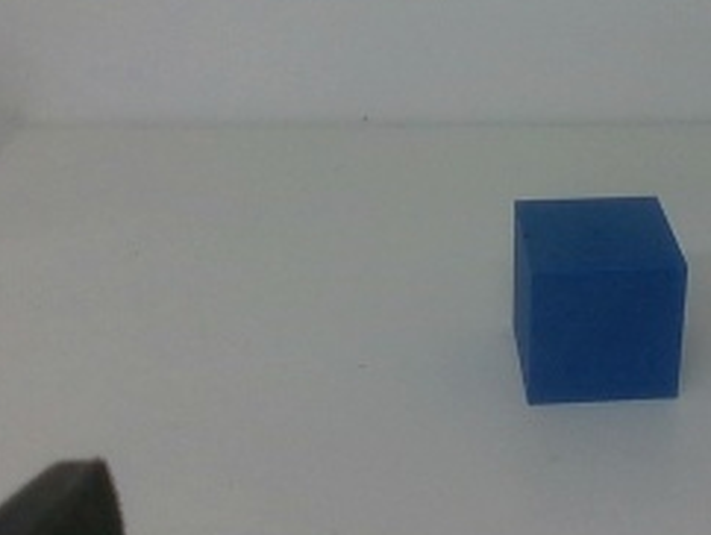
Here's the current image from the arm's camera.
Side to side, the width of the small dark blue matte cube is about 5.4 cm.
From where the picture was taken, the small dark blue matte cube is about 41.6 cm away.
